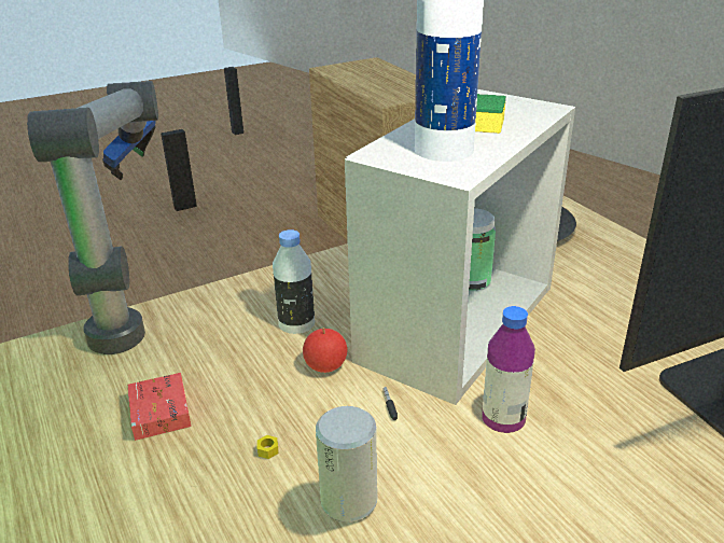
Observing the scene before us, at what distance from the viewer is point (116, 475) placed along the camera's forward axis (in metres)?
0.880

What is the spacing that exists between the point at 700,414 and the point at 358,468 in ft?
1.593

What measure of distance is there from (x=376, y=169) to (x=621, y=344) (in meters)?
0.494

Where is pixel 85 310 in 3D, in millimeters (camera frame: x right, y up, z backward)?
(-1035, -147, -2712)

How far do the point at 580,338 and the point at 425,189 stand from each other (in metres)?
0.418

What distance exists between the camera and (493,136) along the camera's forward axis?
947mm

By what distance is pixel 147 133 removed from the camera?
1.367m

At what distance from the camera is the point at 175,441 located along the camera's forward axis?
927 mm

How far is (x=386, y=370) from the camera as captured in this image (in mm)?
1018

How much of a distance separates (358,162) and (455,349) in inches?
10.71

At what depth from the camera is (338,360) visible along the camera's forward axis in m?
1.011

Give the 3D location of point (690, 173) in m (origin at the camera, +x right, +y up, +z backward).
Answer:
(0.329, 0.098, -0.699)

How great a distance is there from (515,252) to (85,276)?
2.218ft

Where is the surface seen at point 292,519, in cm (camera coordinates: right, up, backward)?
(-7.9, -28.3, -81.4)

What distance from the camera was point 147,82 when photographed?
1.193 metres

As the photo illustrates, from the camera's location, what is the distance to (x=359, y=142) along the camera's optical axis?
2757 millimetres

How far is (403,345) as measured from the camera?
974 mm
